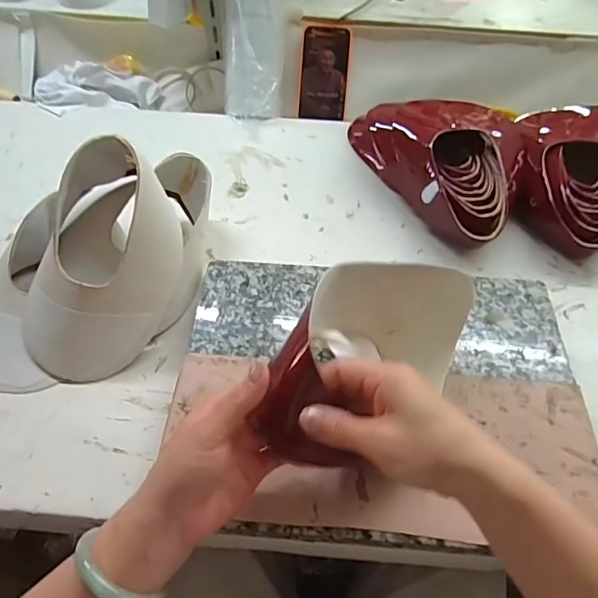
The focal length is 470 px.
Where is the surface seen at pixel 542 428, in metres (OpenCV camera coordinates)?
(0.218, 0.115, 0.422)

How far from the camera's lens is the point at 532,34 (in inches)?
29.73

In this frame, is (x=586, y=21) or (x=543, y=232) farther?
(x=586, y=21)

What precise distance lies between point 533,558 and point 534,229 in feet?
1.396

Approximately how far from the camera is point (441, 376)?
1.465ft

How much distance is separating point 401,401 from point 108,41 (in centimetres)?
85.1

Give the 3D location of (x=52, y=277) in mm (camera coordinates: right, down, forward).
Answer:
(-245, -22, 467)

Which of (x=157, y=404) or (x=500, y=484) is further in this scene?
(x=157, y=404)

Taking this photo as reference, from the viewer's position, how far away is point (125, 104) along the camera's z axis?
2.637 ft

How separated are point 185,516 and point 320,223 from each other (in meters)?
0.404

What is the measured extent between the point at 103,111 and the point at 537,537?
824 millimetres

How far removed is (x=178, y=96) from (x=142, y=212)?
48.8 cm

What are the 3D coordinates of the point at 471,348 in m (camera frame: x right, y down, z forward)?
(0.173, 0.050, 0.472)

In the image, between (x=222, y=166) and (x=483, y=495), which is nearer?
(x=483, y=495)

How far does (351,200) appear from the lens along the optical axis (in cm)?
64.3

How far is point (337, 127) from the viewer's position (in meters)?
0.751

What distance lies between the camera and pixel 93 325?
45.8 centimetres

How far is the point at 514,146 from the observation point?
1.987 feet

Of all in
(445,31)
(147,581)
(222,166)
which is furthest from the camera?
(445,31)

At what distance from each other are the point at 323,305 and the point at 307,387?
0.071 m

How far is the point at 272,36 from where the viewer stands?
0.712 m

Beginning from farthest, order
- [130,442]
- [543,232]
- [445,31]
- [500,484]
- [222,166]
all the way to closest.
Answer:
[445,31] → [222,166] → [543,232] → [130,442] → [500,484]

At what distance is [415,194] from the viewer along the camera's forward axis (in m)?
0.588
